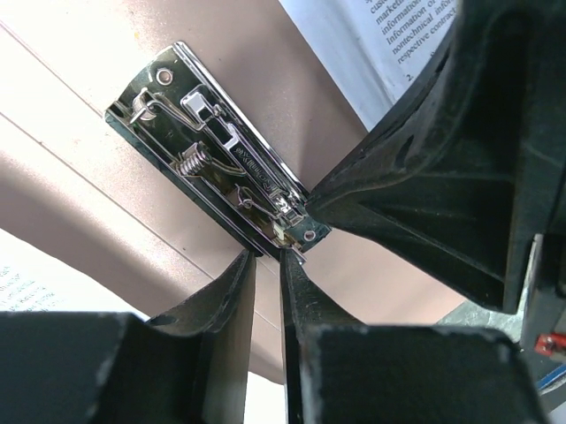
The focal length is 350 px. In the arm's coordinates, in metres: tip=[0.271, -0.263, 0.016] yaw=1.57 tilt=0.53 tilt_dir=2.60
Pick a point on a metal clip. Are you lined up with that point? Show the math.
Metal clip: pixel (173, 112)
Where the gripper would land: (265, 249)
Gap right in the image ≈ -0.031 m
Gap up in the image ≈ 0.060 m
Image right, in the arm's axes = (cos(yaw), sin(yaw)) = (cos(1.57), sin(1.57)) = (0.001, 1.000)
Image up, in the arm's axes = (-sin(yaw), cos(yaw)) = (-1.000, 0.001)
Move = gap right × image right + gap up × image up = -0.031 × (0.001, 1.000) + 0.060 × (-1.000, 0.001) = (-0.060, -0.031) m
Target = tip + move = (0.271, -0.263) + (-0.060, -0.031) = (0.211, -0.294) m
Length of the move = √((-0.060)² + (-0.031)²) = 0.068 m
Lined up (within 0.02 m)? 0.068 ≥ 0.02, so no
